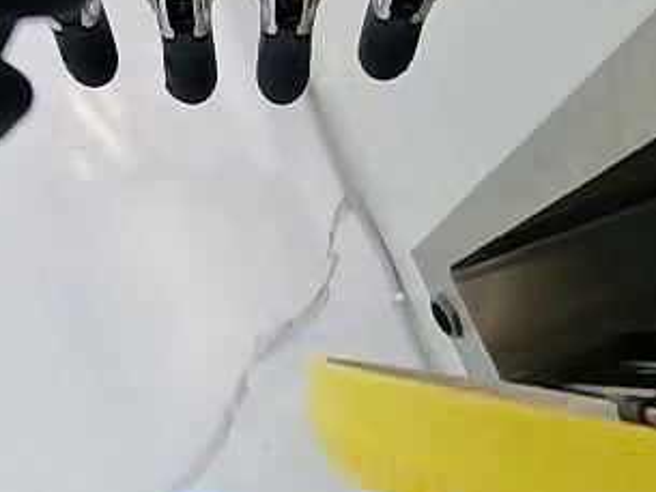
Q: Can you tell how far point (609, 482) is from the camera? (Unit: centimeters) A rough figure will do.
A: Roughly 15 centimeters from the viewpoint.
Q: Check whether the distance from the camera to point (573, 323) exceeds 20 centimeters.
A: yes
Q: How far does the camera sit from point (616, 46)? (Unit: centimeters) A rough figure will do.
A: That's 19 centimeters.
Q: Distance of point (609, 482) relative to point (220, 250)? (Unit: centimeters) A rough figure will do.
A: Roughly 41 centimeters in a straight line.
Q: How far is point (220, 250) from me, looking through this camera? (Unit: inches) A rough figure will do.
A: Roughly 21 inches.
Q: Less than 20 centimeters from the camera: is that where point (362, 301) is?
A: no
